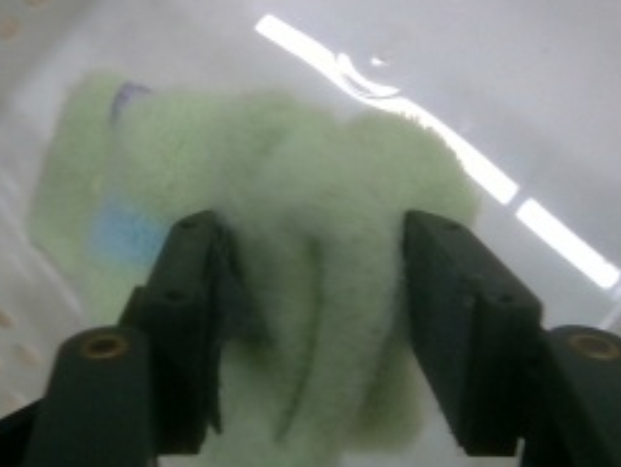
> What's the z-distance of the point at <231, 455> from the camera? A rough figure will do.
10 cm
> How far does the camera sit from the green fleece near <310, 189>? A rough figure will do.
9 cm
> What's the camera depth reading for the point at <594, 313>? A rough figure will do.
15 cm
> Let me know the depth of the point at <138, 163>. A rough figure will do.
10 cm
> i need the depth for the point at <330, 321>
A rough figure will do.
9 cm
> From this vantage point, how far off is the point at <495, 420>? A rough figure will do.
7 cm
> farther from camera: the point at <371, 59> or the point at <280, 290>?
The point at <371, 59>
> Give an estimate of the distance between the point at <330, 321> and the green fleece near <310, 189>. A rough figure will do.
2 cm
